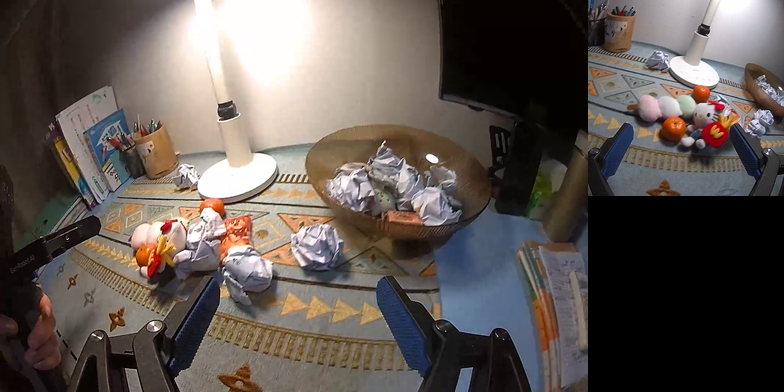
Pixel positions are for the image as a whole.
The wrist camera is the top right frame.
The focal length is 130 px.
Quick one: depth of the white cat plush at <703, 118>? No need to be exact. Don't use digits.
Eight inches
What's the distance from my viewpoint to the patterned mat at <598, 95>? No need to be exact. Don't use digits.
Nine inches
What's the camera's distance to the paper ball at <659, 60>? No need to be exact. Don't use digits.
Thirteen inches
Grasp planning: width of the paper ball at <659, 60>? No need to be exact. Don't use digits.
Two inches
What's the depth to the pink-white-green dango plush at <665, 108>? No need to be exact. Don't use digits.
Nine inches
